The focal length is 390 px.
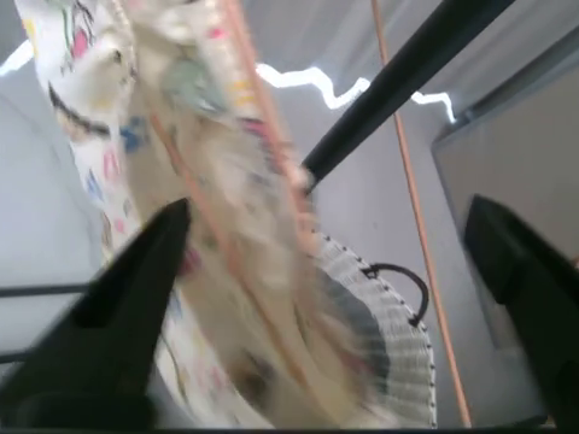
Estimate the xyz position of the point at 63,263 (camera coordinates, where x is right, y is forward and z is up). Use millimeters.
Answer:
(-563, 980, -116)

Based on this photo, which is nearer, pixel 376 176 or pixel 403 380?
pixel 403 380

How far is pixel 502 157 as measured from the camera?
1.311 m

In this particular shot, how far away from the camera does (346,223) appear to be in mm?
1327

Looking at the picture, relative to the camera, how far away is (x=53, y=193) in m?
1.021

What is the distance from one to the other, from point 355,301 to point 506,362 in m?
0.842

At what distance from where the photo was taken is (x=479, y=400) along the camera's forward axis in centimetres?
128.3

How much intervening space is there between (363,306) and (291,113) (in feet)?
2.467

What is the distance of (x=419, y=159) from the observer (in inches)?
58.99

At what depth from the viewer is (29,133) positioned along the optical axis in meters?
1.042

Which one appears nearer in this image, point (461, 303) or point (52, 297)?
point (52, 297)

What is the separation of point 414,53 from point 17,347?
1047mm

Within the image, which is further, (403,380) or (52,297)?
(52,297)

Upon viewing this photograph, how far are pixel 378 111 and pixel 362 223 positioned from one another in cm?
114.8

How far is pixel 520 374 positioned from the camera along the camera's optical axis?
4.497 ft

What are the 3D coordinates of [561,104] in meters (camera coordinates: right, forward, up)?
(0.817, 1.139, 0.339)

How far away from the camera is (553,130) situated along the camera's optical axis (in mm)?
1166

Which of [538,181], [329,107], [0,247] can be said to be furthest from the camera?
[329,107]

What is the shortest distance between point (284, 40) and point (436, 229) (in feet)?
2.777

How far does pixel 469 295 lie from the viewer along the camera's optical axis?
4.582 ft

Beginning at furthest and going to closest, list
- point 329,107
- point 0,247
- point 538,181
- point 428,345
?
point 329,107 → point 538,181 → point 0,247 → point 428,345

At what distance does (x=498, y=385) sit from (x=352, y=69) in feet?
4.010

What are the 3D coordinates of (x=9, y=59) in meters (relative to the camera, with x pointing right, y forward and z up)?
(-0.759, 1.063, 0.426)
